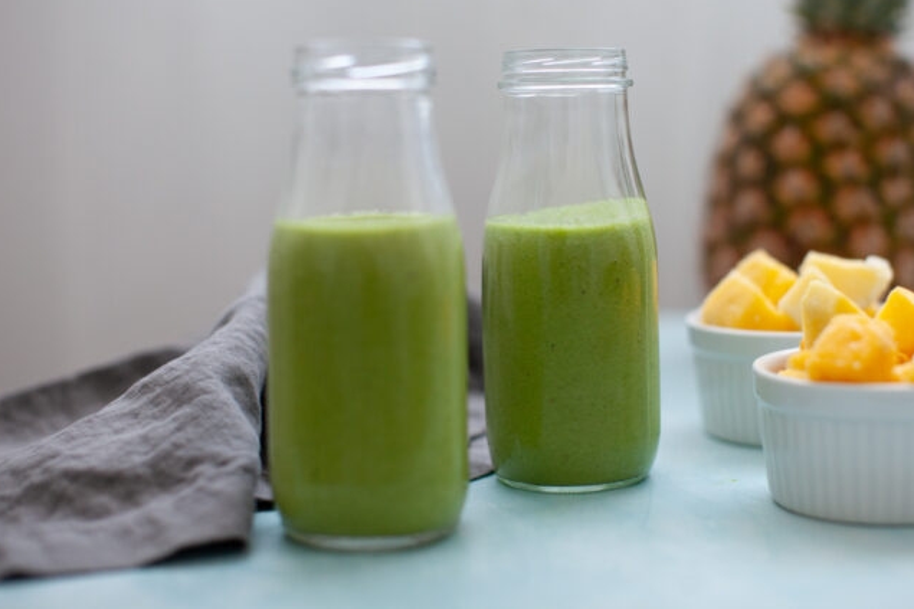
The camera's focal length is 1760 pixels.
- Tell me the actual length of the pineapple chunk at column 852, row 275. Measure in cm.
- 3.6 centimeters
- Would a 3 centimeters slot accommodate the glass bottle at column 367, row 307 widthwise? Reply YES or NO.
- NO
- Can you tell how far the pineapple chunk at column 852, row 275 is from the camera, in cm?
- 70.8 centimeters
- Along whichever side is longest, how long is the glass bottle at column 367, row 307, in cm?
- 16.3 centimeters
